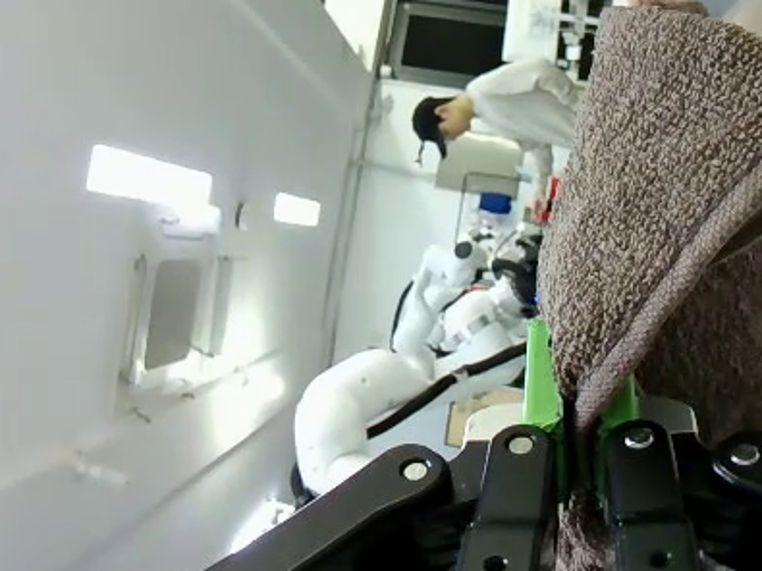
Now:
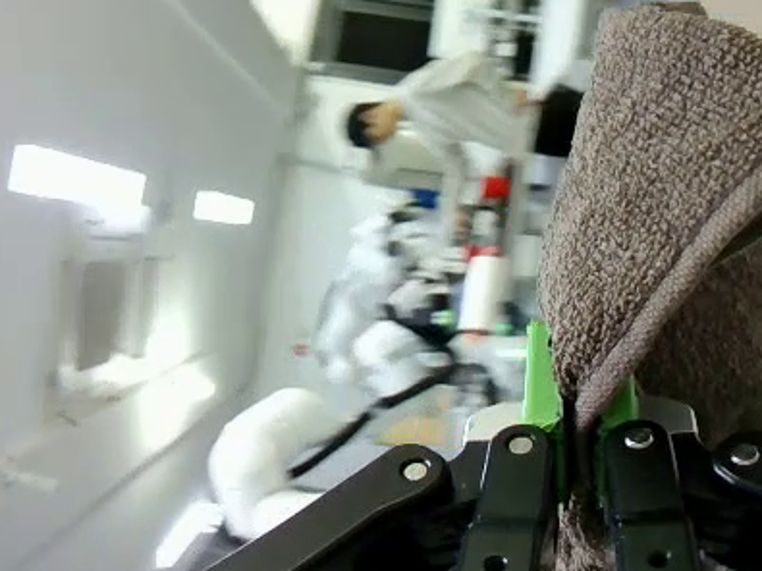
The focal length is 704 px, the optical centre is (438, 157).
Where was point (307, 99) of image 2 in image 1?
[379, 103]
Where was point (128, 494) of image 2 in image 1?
[198, 491]
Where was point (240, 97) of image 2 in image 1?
[311, 101]
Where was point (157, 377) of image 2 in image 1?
[230, 375]
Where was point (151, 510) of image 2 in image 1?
[218, 508]
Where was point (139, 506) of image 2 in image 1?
[207, 504]
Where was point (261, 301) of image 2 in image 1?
[332, 303]
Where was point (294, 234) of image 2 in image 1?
[365, 236]
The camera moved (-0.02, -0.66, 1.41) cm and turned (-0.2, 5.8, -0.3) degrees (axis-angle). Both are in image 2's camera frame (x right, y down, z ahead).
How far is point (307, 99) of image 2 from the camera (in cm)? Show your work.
Same point in image 1: (379, 103)
Lens distortion: small
Corrected for the turn = (379, 103) rotated by (0.2, -5.8, 0.3) degrees = (307, 99)
Shift in x = 307 − 307 = 0 px, too small to triangulate
Estimated depth ≈ 611.8 cm
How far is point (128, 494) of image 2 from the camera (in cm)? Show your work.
Same point in image 1: (198, 491)
Lens distortion: too large to triangulate
Estimated depth ≈ 326.0 cm
